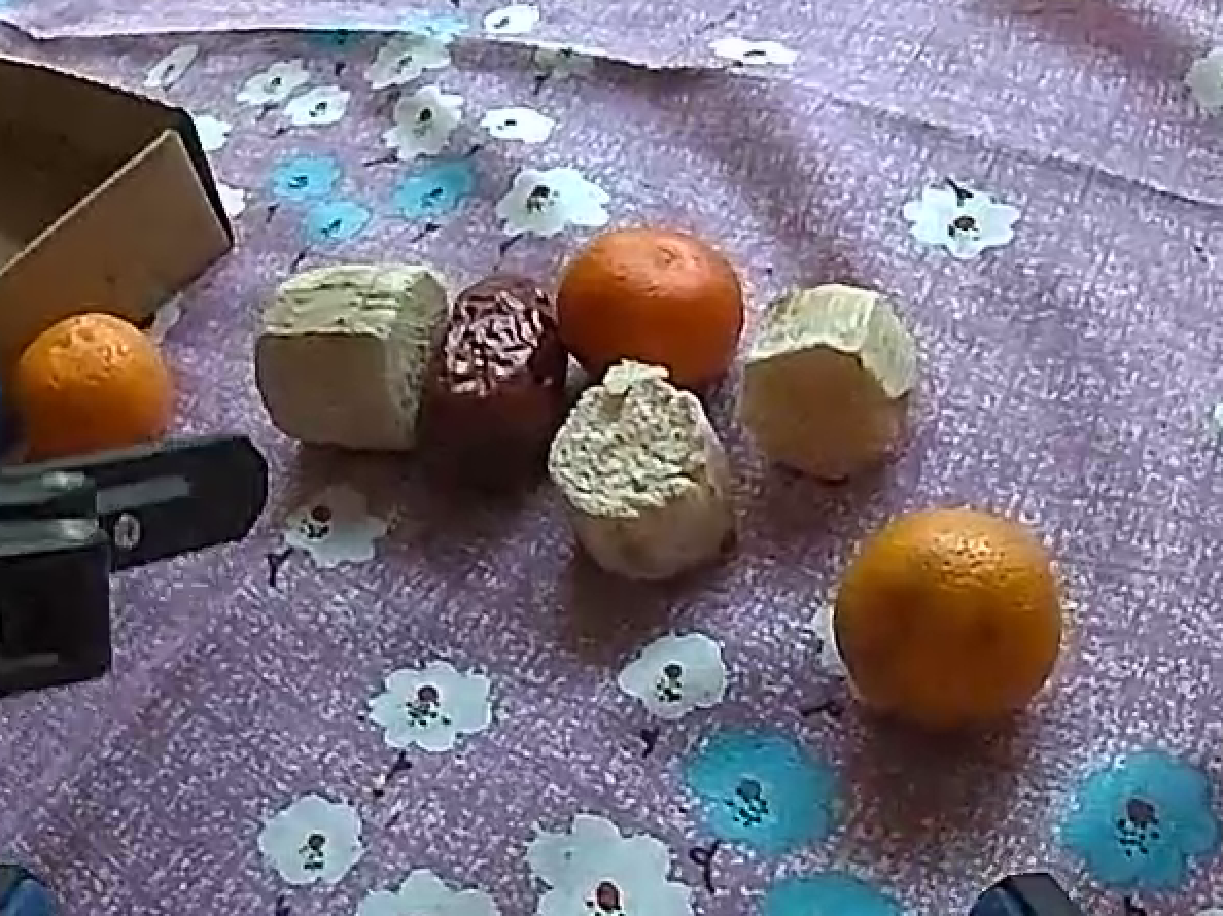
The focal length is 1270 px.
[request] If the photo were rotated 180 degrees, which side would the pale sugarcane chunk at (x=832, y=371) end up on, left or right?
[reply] left
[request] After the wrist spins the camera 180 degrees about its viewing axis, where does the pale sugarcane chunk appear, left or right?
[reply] left
